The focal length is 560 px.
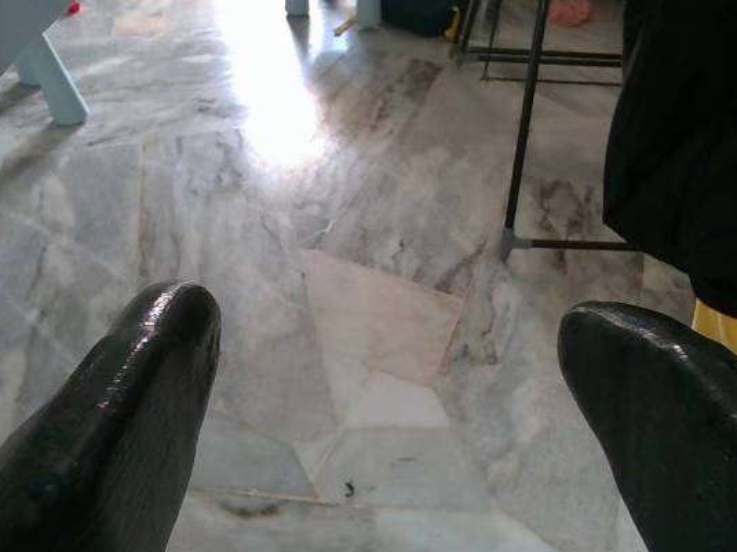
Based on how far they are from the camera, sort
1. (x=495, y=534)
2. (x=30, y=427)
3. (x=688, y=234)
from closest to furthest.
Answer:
(x=30, y=427)
(x=688, y=234)
(x=495, y=534)

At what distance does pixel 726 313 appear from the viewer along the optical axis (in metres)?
0.66

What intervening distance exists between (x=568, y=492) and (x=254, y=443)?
0.46m

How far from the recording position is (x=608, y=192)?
0.61 m

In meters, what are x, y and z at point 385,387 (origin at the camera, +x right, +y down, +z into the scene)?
(0.027, 0.180, 0.903)

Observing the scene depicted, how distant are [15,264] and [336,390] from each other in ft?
2.17

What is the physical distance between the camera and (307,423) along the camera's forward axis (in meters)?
0.85

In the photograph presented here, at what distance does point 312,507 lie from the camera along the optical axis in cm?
76.8

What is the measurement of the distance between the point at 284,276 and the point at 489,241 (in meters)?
0.42

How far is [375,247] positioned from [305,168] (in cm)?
29.7

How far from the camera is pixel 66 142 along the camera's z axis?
1.31 m

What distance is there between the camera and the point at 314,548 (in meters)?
0.73

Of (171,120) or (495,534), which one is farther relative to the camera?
(171,120)

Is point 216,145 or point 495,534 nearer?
point 495,534

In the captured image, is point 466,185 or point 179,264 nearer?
point 179,264

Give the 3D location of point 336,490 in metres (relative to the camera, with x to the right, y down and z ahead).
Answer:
(-0.044, 0.305, 0.786)

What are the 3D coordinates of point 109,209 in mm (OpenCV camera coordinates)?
(-537, -137, 1156)

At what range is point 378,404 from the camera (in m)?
0.88

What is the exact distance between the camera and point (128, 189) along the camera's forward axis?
1.21m

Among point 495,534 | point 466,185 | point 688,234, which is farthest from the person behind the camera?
point 466,185

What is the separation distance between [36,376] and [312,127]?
840 millimetres

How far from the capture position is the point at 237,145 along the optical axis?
4.370ft

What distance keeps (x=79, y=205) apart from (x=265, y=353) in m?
0.56
